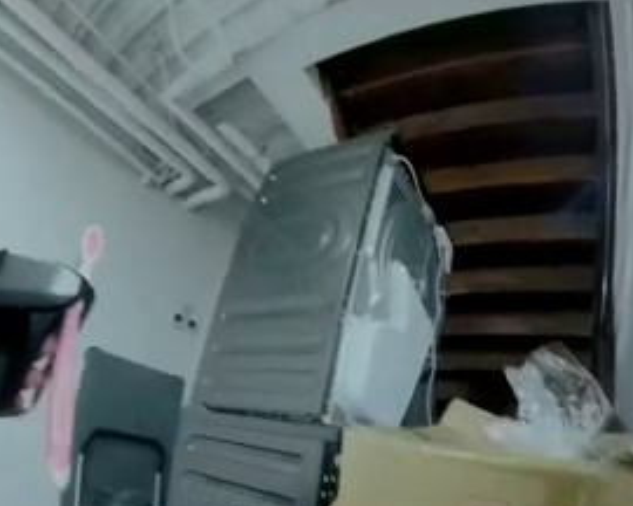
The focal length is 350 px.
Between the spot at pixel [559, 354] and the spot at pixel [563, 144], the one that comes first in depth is the spot at pixel [559, 354].
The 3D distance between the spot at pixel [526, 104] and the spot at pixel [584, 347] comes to 5 feet.
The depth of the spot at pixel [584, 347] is 5 feet.
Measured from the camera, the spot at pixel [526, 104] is 5 feet away.
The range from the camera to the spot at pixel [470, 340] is 7 feet.
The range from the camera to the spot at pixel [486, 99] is 5 feet.
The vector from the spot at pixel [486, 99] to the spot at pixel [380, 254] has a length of 4 feet.
